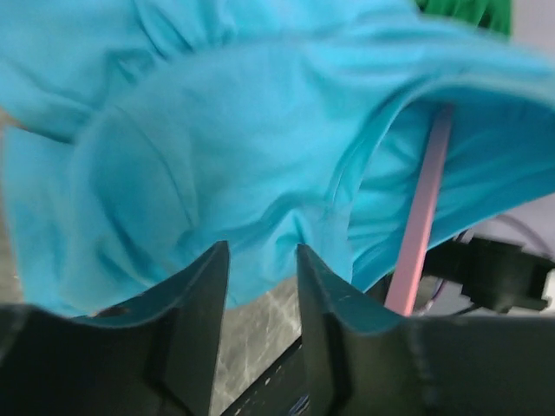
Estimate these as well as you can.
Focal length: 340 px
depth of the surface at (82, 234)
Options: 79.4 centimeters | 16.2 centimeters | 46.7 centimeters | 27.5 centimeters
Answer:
16.2 centimeters
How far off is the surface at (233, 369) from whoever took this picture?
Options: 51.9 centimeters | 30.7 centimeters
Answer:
30.7 centimeters
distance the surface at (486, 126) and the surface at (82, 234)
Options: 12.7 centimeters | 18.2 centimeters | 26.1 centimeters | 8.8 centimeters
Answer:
26.1 centimeters
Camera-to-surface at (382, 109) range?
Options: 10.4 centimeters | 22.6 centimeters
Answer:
22.6 centimeters
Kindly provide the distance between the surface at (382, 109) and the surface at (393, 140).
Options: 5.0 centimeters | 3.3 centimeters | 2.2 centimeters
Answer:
3.3 centimeters
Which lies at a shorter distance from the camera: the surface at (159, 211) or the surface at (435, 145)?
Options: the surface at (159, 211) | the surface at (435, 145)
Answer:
the surface at (159, 211)
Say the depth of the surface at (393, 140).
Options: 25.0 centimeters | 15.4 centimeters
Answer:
25.0 centimeters
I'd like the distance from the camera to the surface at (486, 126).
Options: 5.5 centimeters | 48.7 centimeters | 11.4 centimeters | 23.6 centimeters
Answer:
23.6 centimeters
